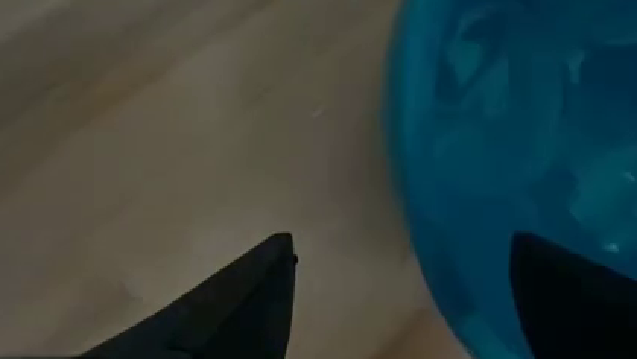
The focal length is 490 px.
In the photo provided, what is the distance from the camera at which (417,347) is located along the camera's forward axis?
0.185 metres

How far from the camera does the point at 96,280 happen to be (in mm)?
136

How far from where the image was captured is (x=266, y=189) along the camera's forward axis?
0.494 feet

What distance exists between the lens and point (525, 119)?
0.161 metres

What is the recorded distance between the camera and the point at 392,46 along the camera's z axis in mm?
158

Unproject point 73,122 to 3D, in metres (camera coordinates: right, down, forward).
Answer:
(-0.060, -0.014, 0.128)

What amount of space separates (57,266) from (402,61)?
0.102 meters

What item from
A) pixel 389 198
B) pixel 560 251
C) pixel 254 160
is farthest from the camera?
pixel 389 198

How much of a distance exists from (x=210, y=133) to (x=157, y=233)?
3.1 cm

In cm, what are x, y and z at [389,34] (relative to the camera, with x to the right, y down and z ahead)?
(2.3, -4.7, 15.7)

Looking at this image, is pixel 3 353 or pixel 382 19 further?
pixel 382 19

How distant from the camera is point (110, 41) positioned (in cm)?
12.7

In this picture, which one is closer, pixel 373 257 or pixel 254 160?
pixel 254 160

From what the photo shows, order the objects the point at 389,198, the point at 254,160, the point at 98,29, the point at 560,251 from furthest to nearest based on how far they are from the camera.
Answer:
the point at 389,198, the point at 254,160, the point at 98,29, the point at 560,251

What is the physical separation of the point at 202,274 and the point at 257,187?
1.16 inches

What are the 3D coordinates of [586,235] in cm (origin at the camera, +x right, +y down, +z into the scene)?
(9.0, 1.9, 15.9)

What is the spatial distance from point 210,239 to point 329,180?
40 millimetres

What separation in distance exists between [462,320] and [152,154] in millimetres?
90

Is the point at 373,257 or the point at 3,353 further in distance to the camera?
the point at 373,257

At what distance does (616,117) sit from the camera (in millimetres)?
162

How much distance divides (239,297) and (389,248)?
0.346 ft

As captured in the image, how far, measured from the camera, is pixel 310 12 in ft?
0.479

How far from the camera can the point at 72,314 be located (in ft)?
0.445
